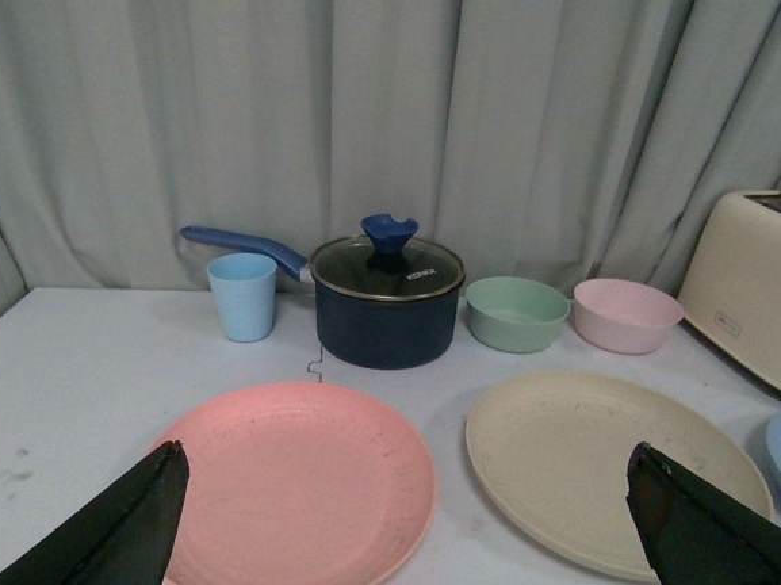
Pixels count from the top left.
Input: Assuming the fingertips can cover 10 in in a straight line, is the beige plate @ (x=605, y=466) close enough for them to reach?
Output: No.
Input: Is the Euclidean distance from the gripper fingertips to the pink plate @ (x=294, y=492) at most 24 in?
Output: Yes.
